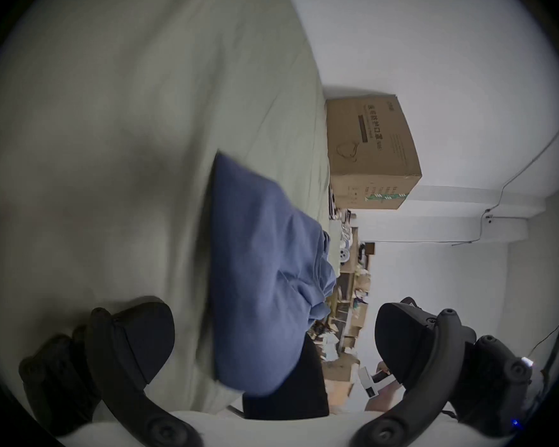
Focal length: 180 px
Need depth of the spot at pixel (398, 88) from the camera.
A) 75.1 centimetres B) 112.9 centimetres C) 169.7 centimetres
A
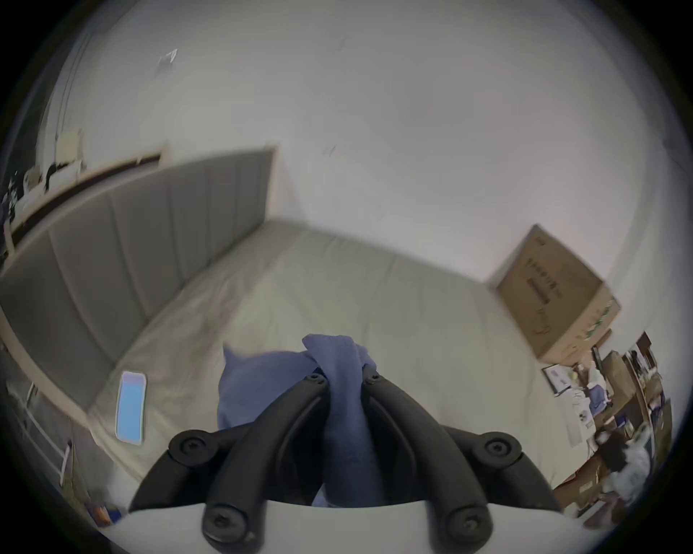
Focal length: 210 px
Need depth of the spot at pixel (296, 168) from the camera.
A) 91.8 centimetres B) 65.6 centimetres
A
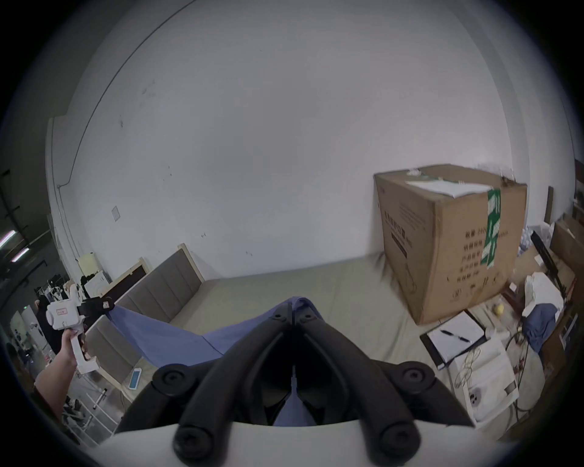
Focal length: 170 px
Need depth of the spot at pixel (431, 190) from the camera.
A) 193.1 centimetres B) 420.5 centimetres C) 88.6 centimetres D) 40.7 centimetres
D
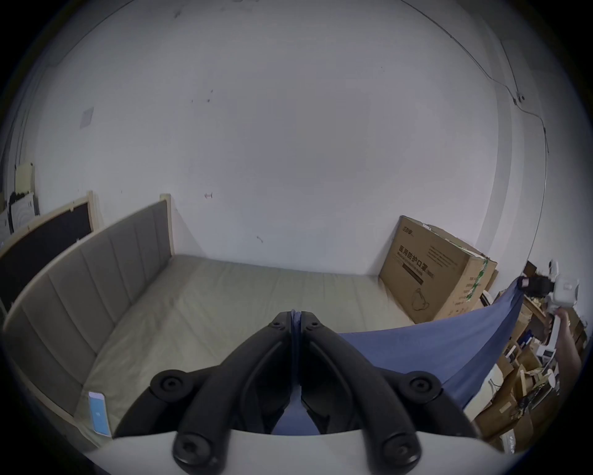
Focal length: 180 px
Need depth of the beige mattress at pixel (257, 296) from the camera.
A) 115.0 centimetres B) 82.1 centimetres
B
